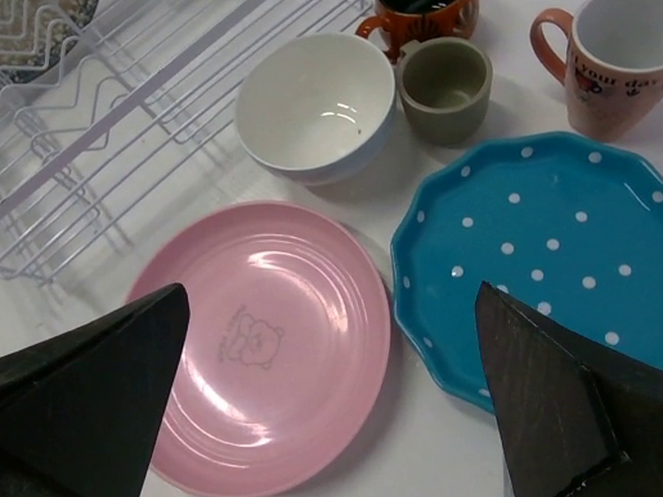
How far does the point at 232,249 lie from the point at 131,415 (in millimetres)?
275

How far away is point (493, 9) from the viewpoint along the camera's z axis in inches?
16.60

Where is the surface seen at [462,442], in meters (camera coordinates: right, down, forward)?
(0.080, 0.118, 0.307)

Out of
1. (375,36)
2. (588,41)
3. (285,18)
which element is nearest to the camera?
(588,41)

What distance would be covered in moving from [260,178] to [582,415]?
1.181 ft

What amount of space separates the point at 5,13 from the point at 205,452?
0.445 m

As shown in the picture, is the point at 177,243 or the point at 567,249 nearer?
the point at 567,249

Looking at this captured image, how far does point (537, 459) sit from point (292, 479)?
232mm

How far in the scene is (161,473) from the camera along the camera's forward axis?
32.2 centimetres

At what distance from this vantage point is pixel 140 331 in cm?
11.9

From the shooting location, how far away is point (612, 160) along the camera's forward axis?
1.069ft

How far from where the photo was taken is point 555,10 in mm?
320

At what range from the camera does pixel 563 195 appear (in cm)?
33.6

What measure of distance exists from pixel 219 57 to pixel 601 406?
0.479m

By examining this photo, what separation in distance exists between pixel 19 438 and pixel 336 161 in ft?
0.887

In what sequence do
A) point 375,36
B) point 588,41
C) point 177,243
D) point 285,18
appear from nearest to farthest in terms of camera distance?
1. point 588,41
2. point 177,243
3. point 375,36
4. point 285,18

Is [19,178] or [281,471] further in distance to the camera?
[19,178]

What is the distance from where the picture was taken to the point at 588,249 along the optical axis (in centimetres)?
32.0

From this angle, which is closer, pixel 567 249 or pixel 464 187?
pixel 567 249

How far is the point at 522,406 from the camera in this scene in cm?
10.9

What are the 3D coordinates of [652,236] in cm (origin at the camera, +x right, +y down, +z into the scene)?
(20.3, -0.8, 31.1)

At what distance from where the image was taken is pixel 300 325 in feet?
1.162

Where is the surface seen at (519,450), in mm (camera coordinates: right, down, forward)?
(42, 45, 112)
